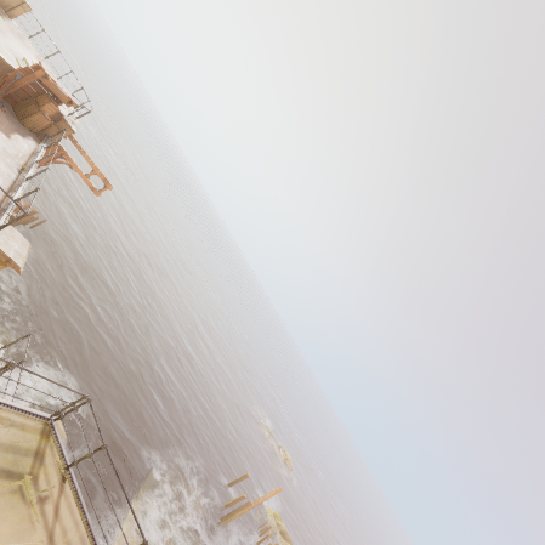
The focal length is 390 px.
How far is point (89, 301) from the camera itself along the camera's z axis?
34.0 m

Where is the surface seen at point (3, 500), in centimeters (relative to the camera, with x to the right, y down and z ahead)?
(-470, 403, 697)

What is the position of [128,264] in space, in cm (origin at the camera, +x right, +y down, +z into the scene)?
(-1799, -88, 5032)

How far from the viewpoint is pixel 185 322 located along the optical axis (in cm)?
6061

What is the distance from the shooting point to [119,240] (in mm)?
52635

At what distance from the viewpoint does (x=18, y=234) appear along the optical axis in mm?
11316

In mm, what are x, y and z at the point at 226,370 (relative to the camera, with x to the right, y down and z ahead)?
(-7873, 17536, 68343)

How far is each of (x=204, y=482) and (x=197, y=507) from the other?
5.32m

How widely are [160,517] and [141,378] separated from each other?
1324 cm

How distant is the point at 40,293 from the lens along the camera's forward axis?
2776cm

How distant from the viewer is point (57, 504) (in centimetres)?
799

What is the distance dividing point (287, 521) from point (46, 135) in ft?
173

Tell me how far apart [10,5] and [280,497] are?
58.9m

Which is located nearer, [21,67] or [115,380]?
[21,67]

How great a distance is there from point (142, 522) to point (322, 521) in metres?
63.3

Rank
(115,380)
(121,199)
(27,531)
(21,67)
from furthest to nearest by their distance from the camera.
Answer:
(121,199) → (115,380) → (21,67) → (27,531)

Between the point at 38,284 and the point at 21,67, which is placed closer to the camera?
the point at 21,67

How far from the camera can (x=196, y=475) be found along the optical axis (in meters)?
33.6

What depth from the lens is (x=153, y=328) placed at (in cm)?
4535

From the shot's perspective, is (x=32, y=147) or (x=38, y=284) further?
(x=38, y=284)

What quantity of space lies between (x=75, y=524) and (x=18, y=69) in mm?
16319

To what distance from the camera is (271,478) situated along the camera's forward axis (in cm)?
5560

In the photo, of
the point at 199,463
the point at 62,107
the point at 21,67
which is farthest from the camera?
the point at 199,463
